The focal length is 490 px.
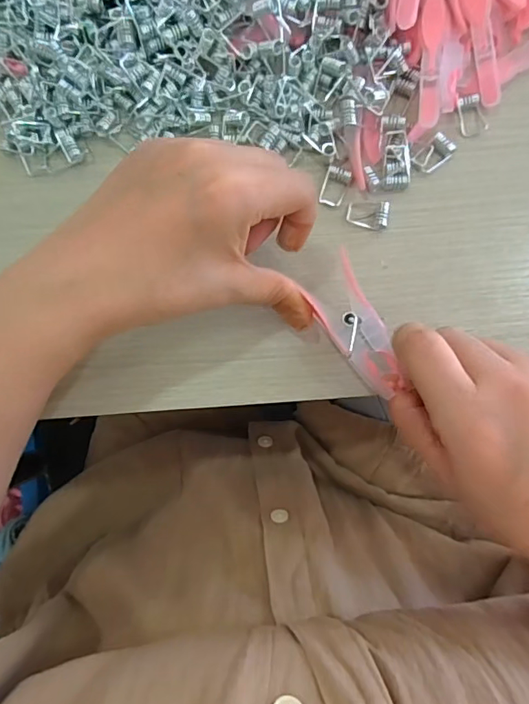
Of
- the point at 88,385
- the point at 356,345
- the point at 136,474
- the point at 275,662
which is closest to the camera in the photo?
the point at 275,662

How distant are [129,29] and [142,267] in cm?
16.5

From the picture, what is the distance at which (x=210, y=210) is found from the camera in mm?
193

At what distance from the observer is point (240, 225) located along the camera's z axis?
20.1cm

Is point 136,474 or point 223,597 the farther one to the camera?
point 136,474

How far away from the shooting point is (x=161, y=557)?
0.320 m

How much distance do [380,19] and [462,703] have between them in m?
0.324

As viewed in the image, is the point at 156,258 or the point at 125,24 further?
the point at 125,24

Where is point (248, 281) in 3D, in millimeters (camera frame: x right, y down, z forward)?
(-8, -32, 227)

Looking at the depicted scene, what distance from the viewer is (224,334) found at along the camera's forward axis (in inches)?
10.85

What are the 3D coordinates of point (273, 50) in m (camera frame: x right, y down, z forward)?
(0.005, -0.164, 0.267)

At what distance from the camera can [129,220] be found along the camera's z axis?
196 mm

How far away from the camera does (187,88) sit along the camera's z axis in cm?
27.9

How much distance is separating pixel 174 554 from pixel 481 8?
37.0 cm

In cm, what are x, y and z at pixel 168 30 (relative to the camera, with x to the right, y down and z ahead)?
(-5.3, -17.7, 27.0)

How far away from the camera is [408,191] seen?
0.911ft

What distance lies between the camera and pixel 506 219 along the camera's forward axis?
0.899 ft

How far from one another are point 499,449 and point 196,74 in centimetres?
25.0

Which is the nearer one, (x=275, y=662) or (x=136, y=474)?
(x=275, y=662)

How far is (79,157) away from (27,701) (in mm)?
264

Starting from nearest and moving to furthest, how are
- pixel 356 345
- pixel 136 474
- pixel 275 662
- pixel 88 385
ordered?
1. pixel 275 662
2. pixel 356 345
3. pixel 88 385
4. pixel 136 474

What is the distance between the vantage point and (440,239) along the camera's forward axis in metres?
0.272

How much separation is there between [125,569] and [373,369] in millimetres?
207
